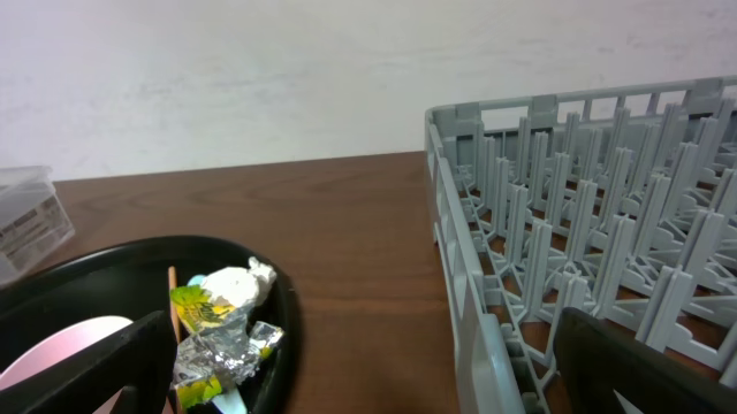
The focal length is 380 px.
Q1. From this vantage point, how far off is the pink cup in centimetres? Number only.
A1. 22.4

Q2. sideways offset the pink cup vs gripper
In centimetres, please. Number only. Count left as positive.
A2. 17.0

